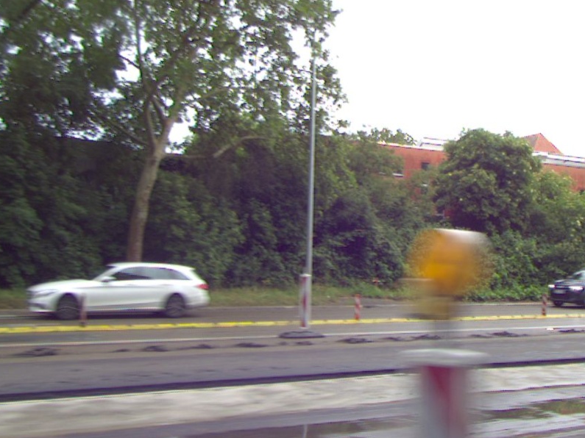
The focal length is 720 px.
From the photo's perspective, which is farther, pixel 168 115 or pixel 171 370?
pixel 168 115

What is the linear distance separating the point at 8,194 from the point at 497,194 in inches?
879

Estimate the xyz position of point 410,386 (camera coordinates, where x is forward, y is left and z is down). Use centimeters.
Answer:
(906, -152, 207)

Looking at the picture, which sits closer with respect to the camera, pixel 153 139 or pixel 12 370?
pixel 12 370

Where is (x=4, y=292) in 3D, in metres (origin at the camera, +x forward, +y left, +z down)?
(21.25, 8.25, 2.06)

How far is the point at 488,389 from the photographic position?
28.8 feet

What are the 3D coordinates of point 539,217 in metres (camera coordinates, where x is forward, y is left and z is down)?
(37.85, -13.11, -0.12)

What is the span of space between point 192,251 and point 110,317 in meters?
7.96

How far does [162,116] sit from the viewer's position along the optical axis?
84.7 ft

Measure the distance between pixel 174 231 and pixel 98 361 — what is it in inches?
647

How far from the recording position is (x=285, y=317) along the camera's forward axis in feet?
59.6

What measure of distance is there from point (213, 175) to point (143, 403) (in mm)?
21012

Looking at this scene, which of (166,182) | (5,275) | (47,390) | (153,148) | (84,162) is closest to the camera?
(47,390)

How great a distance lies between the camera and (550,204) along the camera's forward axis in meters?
36.4

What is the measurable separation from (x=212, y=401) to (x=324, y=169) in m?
20.8

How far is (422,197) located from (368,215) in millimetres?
4005

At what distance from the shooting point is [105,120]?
30.2 metres

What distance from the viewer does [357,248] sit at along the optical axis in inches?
1225

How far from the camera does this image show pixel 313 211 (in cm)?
2954

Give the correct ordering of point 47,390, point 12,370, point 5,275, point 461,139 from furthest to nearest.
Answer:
point 461,139 → point 5,275 → point 12,370 → point 47,390

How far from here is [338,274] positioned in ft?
94.9

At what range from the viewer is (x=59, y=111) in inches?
991

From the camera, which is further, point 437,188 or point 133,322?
point 437,188
